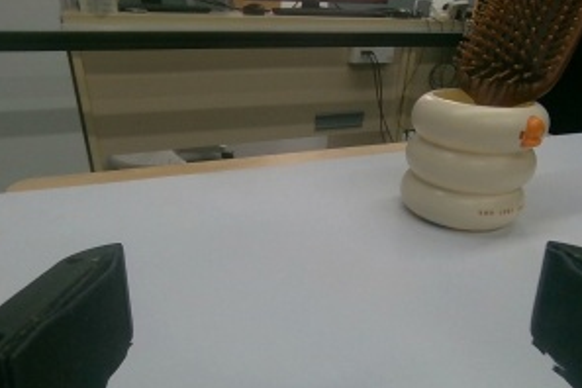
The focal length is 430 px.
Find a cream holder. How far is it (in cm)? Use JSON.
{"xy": [469, 155], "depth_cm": 31.5}
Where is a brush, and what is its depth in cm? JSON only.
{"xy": [516, 49], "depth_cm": 31.1}
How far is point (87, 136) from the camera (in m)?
1.32
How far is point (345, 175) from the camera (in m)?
0.45
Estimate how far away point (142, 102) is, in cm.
134.8
